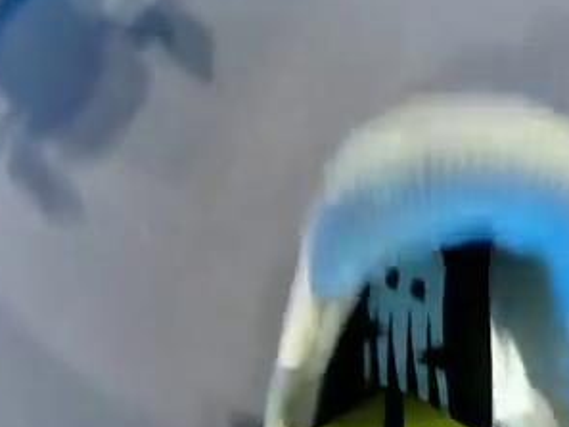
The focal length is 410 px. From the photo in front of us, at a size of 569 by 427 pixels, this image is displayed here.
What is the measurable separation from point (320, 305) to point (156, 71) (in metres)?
0.16

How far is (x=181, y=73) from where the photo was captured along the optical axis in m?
0.20

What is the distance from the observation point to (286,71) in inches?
7.22

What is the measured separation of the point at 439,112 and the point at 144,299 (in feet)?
0.51

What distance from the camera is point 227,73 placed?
0.622 feet

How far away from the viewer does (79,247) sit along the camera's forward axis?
186mm

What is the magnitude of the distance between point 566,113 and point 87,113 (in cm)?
24.9

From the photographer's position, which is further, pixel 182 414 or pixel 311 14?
pixel 311 14

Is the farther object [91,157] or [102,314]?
[91,157]

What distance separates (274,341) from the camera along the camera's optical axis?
0.16 meters

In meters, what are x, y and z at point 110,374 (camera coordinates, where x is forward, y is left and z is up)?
(0.169, 0.087, -0.071)

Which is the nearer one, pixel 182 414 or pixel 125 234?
pixel 182 414

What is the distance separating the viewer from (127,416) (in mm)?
163

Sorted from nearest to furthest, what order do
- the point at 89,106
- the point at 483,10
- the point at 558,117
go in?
the point at 558,117 < the point at 483,10 < the point at 89,106

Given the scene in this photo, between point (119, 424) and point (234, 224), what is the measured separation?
0.11 m

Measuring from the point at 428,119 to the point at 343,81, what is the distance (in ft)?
0.14

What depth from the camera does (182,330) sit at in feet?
0.54

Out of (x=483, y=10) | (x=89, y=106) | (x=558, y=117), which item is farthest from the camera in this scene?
(x=89, y=106)

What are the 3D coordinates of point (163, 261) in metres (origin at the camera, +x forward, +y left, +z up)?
(0.174, 0.055, -0.020)

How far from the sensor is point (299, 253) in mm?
163

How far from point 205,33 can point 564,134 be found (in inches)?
7.36

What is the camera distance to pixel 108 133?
0.646 ft

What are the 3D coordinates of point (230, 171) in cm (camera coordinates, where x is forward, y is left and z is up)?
(17.7, 2.4, 1.8)
